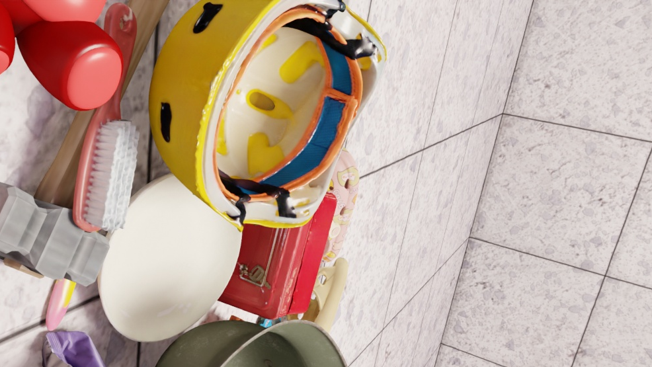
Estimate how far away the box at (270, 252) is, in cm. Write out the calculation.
Edges: (328, 193), (285, 316)
Real span across the line of sight ~ 15.6 cm
Span in the image = sqrt((328 - 285)**2 + (316 - 193)**2) = 130 px
Focal length ~ 610 px
Distance = focal length * real span / span in the image = 610 * 15.6 / 130 = 73.2 cm
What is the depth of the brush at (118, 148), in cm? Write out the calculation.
Edges: (131, 10), (94, 231)
Real span across the line of sight ~ 16.7 cm
Span in the image = sqrt((131 - 94)**2 + (231 - 10)**2) = 224 px
Distance = focal length * real span / span in the image = 610 * 16.7 / 224 = 45.5 cm
